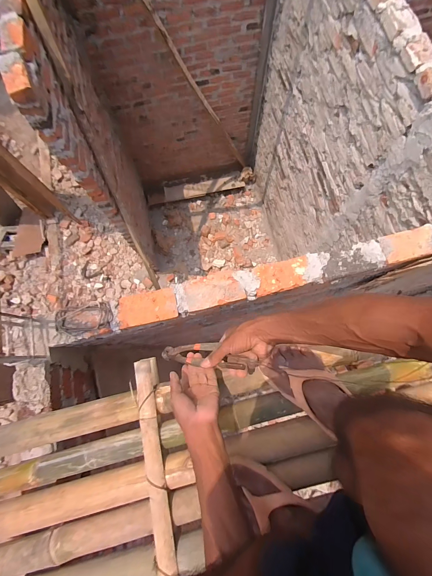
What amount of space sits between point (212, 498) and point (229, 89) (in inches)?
100.27

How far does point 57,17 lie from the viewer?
4.275 ft

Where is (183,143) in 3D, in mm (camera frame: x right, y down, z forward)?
(-306, -1377, 2498)

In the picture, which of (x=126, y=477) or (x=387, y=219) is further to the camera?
(x=387, y=219)

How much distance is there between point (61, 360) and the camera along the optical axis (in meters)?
0.706

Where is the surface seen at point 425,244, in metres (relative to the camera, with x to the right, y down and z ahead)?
(0.572, -0.118, 0.714)

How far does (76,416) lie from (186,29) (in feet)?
7.155

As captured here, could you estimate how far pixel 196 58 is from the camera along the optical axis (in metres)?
1.793

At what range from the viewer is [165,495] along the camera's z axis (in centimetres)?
51.4

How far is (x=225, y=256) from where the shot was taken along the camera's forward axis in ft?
8.959

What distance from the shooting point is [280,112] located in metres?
1.921

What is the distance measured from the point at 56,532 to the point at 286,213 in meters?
2.262

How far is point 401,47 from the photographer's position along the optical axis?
35.80 inches

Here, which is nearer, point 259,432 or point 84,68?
point 259,432

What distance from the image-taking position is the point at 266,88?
2069mm

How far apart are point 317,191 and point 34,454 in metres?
1.809

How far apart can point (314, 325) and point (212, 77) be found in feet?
7.535

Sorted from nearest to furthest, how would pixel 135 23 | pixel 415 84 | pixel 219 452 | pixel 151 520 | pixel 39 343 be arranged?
pixel 219 452
pixel 151 520
pixel 39 343
pixel 415 84
pixel 135 23

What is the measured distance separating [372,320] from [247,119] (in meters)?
2.570

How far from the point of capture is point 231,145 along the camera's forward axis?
258.2cm

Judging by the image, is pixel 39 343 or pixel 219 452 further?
pixel 39 343

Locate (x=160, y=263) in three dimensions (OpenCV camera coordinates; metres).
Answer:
(-0.578, -0.256, 2.741)

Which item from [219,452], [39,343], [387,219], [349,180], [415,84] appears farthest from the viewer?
[349,180]
